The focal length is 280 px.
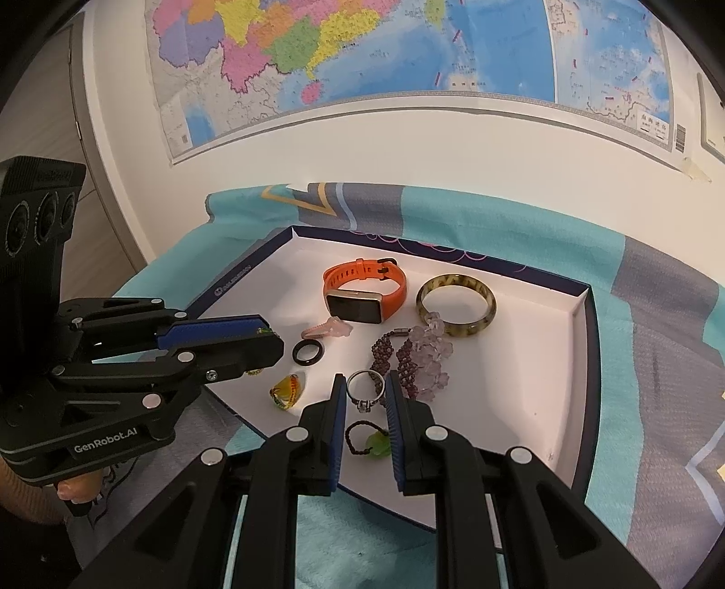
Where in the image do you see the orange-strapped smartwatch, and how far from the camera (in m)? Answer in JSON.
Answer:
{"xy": [363, 292], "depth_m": 0.196}

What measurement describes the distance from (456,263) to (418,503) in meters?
0.178

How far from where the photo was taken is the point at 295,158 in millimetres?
348

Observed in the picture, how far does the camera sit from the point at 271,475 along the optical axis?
0.199 ft

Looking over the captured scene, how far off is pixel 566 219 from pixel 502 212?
70 mm

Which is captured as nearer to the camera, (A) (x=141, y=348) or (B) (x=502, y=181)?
(A) (x=141, y=348)

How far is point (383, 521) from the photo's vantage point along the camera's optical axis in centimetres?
11.0

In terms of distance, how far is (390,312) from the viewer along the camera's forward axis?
204mm

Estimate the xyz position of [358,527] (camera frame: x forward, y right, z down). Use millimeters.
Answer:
(109, -3, 107)

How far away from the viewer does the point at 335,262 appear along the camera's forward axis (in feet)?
0.892

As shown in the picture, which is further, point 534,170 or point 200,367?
point 534,170

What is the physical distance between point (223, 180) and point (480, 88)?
1.589 feet

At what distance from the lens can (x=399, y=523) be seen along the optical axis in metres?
0.108

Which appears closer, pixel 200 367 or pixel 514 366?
pixel 200 367

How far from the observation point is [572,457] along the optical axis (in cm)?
10.0

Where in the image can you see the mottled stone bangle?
(456,306)

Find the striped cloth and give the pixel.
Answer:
(657, 317)

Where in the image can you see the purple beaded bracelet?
[394, 356]

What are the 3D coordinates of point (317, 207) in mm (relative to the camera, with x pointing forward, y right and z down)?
(365, -65, -148)

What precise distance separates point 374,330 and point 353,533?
136mm

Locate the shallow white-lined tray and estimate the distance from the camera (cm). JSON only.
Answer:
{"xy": [574, 317], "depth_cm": 17.5}

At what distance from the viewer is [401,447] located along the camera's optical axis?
7.5 centimetres
